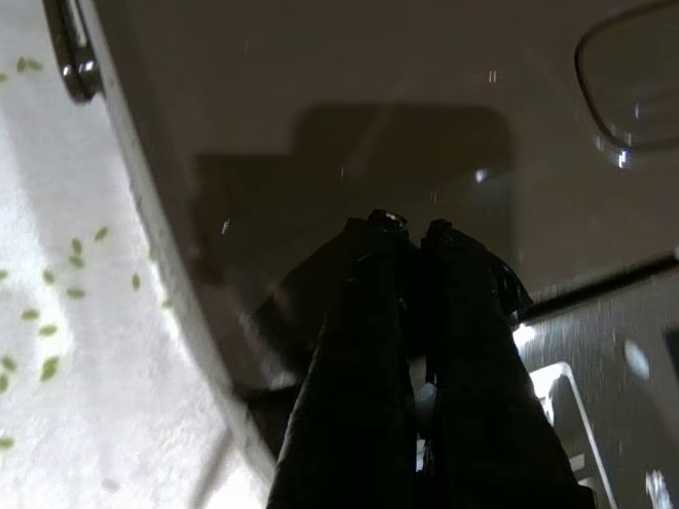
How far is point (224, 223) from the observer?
0.180 meters

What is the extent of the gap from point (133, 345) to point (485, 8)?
0.807 feet

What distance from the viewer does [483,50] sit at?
19.4 centimetres

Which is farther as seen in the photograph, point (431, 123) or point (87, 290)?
point (87, 290)

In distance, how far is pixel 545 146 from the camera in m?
0.188

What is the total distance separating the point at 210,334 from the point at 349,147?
6.3 cm

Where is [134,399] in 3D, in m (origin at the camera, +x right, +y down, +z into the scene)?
(-0.108, 0.076, 0.342)

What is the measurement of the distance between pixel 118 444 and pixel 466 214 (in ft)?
0.790

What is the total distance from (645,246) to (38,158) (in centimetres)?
31.7

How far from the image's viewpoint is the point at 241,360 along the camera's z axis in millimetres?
171

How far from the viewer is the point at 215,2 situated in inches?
7.58

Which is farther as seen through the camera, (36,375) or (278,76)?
(36,375)

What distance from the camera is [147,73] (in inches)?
7.40

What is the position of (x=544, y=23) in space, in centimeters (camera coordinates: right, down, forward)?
(6.0, -6.8, 19.9)

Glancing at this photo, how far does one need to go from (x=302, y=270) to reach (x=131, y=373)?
206 mm

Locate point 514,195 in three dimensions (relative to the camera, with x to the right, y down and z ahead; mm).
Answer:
(47, -16, 182)

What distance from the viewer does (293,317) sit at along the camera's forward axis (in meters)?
0.172

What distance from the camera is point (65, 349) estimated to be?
34.5 cm

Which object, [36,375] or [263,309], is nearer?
[263,309]

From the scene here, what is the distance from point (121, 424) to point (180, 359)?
0.145 feet

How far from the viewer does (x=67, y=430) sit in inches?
13.14
